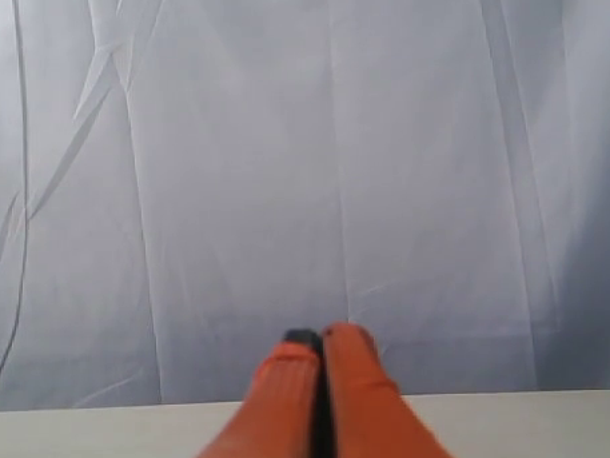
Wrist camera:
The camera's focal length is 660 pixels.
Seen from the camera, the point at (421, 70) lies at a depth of 0.749 meters.
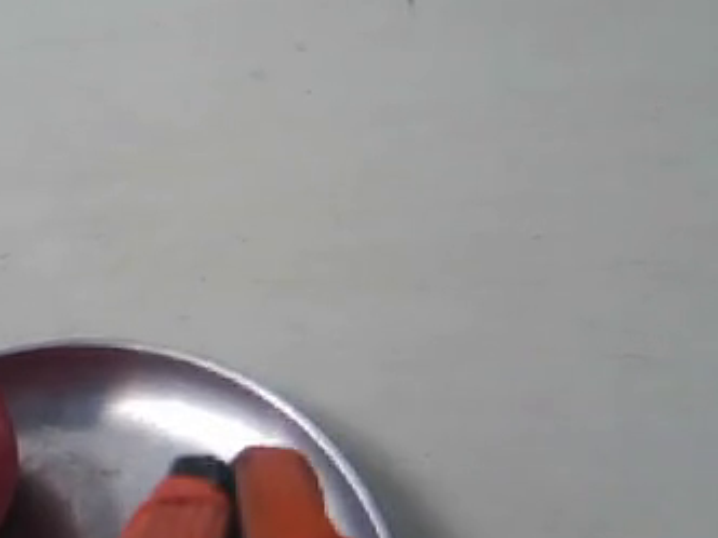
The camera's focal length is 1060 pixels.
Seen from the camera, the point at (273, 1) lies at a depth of 0.551 meters.
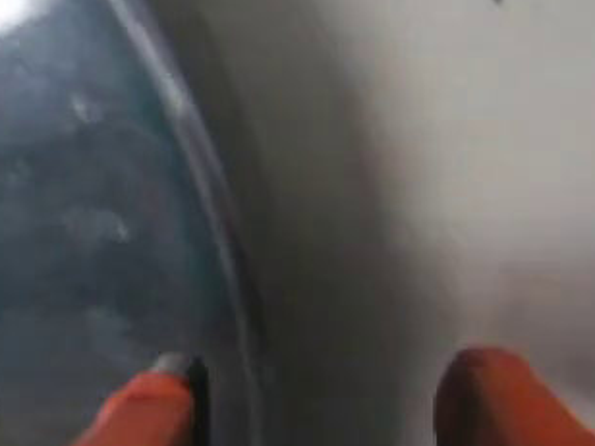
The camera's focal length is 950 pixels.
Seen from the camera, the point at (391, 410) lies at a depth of 0.157 meters.
